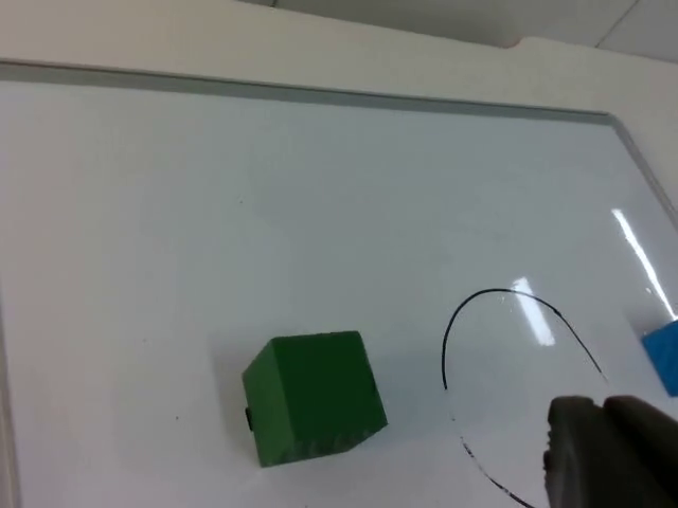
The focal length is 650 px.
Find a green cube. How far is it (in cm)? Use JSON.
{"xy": [315, 397], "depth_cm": 30.3}
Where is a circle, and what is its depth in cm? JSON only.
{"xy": [509, 393], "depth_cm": 42.3}
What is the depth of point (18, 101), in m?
0.388
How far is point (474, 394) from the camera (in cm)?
41.0
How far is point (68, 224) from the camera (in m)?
0.359
